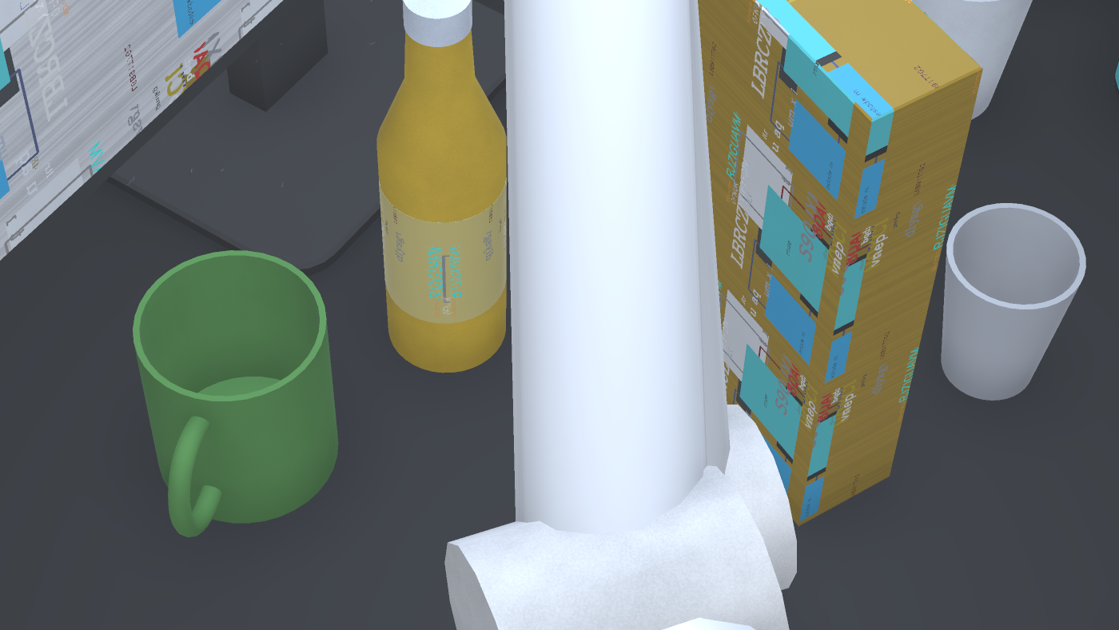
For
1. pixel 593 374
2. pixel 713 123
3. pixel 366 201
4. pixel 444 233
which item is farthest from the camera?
pixel 366 201

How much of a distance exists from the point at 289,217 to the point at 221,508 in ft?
0.603

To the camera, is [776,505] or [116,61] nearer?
[776,505]

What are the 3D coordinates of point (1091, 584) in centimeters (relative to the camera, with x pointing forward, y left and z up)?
(109.1, -25.0, -12.7)

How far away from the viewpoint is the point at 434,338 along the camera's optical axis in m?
1.140

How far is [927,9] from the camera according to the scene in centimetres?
120.3

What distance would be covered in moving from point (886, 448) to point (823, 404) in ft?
0.275

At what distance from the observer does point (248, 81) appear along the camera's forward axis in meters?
1.246

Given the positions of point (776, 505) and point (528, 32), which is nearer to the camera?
point (528, 32)

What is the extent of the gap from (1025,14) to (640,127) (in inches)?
20.55

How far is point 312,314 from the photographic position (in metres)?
1.082

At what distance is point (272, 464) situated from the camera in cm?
107.2

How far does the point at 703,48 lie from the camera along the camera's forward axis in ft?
3.222

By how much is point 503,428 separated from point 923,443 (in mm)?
207

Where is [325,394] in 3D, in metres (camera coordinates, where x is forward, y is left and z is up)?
(1.076, 0.109, -0.037)

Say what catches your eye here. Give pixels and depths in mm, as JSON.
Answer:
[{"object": "mug", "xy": [233, 351], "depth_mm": 1135}, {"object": "box", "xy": [829, 220], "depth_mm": 950}]

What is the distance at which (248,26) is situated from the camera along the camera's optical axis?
3.871ft

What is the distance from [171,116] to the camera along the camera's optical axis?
1.157m
